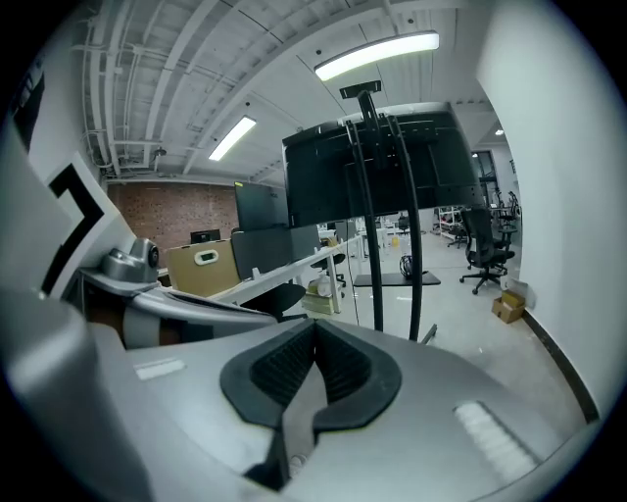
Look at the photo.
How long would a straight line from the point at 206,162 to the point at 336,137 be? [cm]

around 325.0 cm

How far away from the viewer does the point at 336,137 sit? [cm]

around 69.4 cm

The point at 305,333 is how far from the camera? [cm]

around 9.2 cm

